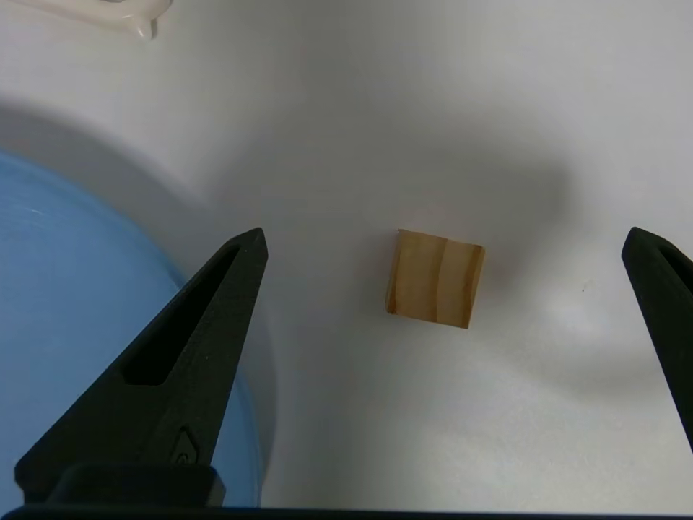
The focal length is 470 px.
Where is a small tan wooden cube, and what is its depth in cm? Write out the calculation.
Pixel: (436, 262)
Opposite edges: (392, 270), (476, 287)
Apparent size = sqrt((476 - 392)^2 + (287 - 270)^2) = 86 px
True size ≈ 2.5 cm
Depth = focal length * true size / apparent size = 470 * 2.5 / 86 = 13.7 cm
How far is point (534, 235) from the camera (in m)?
0.164
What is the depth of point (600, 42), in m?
0.161
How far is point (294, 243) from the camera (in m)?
0.158
